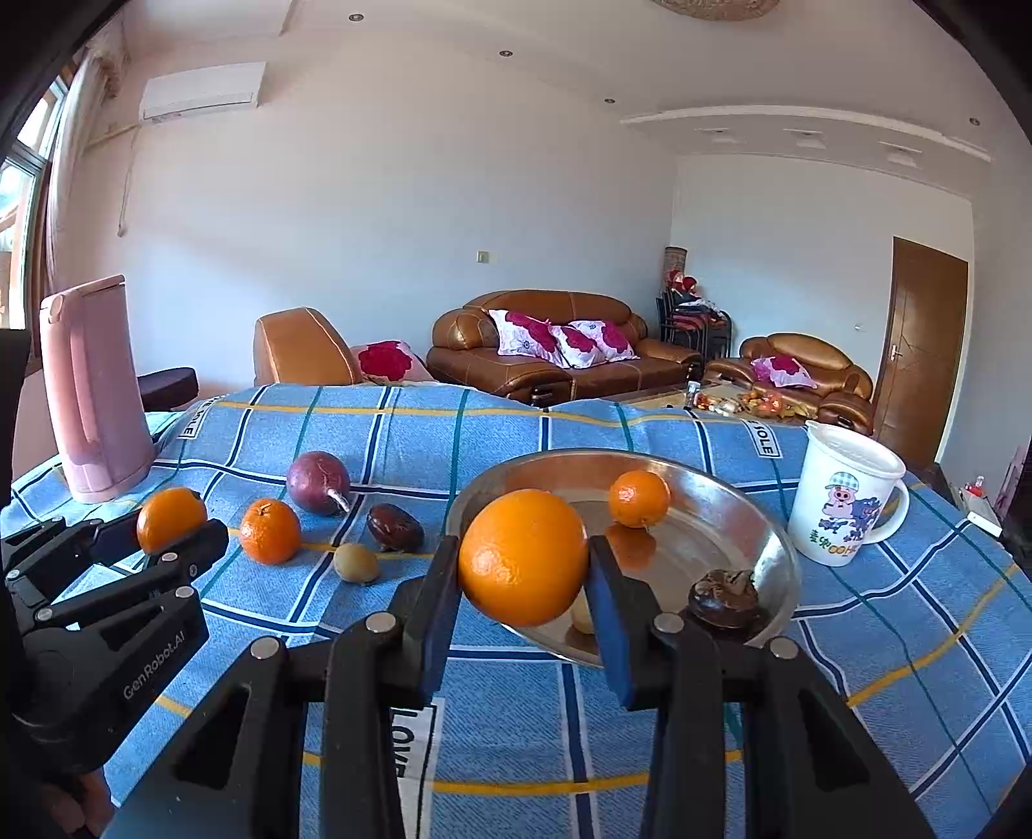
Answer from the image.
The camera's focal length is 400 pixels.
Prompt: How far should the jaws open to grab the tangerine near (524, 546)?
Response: 3.5 cm

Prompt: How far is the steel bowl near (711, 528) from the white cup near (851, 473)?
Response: 12.6 cm

